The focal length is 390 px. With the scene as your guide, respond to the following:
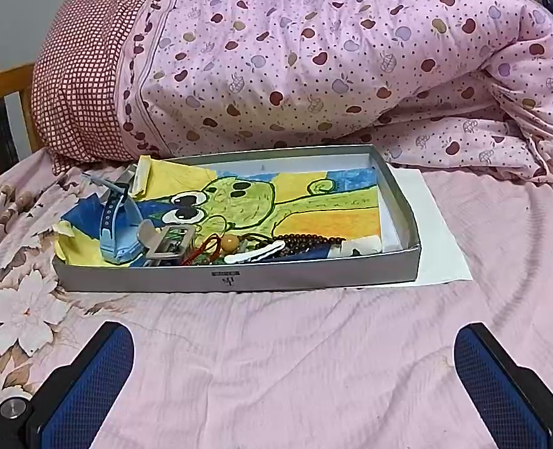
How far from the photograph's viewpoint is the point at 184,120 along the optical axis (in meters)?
0.536

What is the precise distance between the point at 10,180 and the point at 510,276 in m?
0.716

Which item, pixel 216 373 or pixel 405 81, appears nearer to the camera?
pixel 216 373

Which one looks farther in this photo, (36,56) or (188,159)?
(36,56)

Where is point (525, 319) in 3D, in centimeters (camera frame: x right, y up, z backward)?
(18.7, -7.3, -24.1)

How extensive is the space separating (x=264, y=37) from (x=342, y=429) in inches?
18.40

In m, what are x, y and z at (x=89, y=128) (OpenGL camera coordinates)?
(-0.309, 0.157, -0.571)

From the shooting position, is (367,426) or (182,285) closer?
(367,426)

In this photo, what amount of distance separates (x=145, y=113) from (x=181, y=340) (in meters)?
0.364

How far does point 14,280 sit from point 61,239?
8.6 cm

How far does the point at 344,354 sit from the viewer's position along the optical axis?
0.258 meters

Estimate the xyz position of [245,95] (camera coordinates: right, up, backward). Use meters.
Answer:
(-0.041, 0.168, -0.483)

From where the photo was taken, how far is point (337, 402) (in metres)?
0.223

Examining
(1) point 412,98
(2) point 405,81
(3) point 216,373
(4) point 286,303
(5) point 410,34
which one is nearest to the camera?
(3) point 216,373

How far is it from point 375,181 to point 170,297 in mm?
291

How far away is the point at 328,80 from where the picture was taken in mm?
449

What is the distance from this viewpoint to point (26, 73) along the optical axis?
0.661 meters

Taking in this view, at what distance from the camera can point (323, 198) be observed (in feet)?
1.506

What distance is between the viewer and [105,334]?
100 millimetres

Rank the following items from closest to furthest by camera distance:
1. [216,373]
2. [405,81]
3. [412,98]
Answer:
[216,373] → [405,81] → [412,98]

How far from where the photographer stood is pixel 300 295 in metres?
0.317

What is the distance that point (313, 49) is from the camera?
45.3cm

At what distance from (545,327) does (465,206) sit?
207mm
